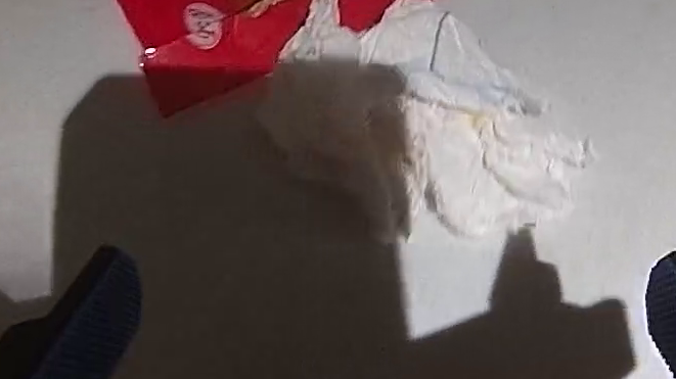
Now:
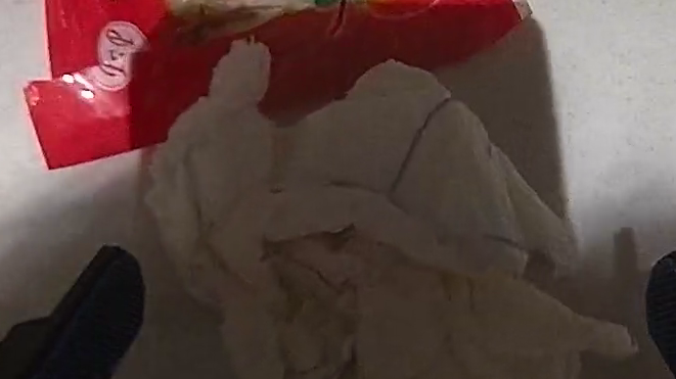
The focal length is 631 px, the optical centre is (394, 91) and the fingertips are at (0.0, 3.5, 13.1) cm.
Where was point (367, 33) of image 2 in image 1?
out of view
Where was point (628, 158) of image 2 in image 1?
[560, 42]
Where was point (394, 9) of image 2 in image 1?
out of view
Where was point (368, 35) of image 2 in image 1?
out of view
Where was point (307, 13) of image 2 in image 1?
out of view
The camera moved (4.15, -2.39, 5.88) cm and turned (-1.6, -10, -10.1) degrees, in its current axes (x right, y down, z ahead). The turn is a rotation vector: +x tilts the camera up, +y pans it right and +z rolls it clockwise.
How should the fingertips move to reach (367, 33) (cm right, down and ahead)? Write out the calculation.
Same point in image 1: out of view, so can't triangulate
Depth by eye ≈ 14.3 cm
Right of the camera = (x − centre x) × depth ÷ focal length = (367 − 394) × 14.3 ÷ 631 = -0.6 cm
Down from the camera = (y − centre y) × depth ÷ focal length = (33 − 91) × 14.3 ÷ 631 = -1.3 cm
Offset = (right, down, depth) − fingertips = (-0.6, -1.3, 14.3) − (0.0, 3.5, 13.1) = (-0.6, -4.8, 1.2) cm
If I closed now, would that point be between the fingertips? no
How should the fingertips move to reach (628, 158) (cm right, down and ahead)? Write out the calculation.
Same point in image 1: (560, 42)
Lens distortion: small
With the camera's turn undone = (560, 42) rotated by (1.6, 10, 10.1) degrees = (693, 63)
Parallax in y = 63 − 158 = -95 px
Pixels from centre = 63 − 91 = -28 px
Depth = (focal length × move down − pixels from centre × move ahead) ÷ parallax = (631 × (-2.39) − (-28) × 5.88) ÷ (-95) = (-1508.09 − (-164.64)) ÷ (-95) = -1343.45 ÷ (-95) = 14.1 cm
Right of the camera ≈ 5.5 cm
Down from the camera ≈ 1.6 cm
Offset = (right, down, depth) − fingertips = (5.5, 1.6, 14.1) − (0.0, 3.5, 13.1) = (5.5, -1.9, 1.0) cm
If I closed now, would that point be between the fingertips? no
